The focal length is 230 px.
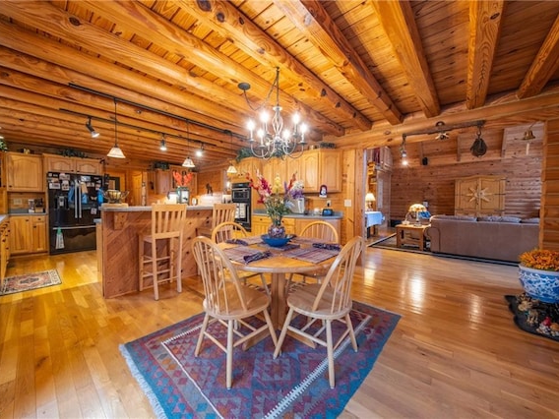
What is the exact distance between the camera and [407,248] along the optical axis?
5691 mm

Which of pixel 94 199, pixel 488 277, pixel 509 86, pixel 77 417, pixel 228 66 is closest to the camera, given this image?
pixel 77 417

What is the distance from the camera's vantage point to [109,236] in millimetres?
2736

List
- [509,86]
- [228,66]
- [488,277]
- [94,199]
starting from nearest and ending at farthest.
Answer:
[228,66]
[509,86]
[488,277]
[94,199]

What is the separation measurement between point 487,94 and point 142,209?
4633 mm

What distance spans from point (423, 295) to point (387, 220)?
7.55 m

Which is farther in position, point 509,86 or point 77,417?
point 509,86

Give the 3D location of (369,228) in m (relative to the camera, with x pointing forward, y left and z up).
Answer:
(7.62, -2.91, -0.62)

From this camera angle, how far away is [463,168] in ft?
27.8

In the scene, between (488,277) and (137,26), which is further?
(488,277)

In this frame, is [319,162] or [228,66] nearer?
[228,66]

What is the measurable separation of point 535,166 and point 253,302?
10369mm

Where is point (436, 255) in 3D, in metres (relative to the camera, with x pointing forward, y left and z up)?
(5.01, -3.31, -0.97)

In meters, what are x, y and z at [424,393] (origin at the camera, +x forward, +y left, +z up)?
(1.44, -0.88, -1.13)

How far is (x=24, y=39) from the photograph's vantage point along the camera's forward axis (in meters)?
1.74

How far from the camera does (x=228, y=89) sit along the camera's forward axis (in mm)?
2768

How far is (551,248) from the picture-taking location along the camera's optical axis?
2726mm

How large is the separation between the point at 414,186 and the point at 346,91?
795 cm

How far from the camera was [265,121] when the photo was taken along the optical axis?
2168 mm

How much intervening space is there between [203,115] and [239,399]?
356 centimetres

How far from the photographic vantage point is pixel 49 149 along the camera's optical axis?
5.05m

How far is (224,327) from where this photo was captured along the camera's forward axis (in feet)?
6.92

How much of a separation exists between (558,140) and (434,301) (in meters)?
2.27
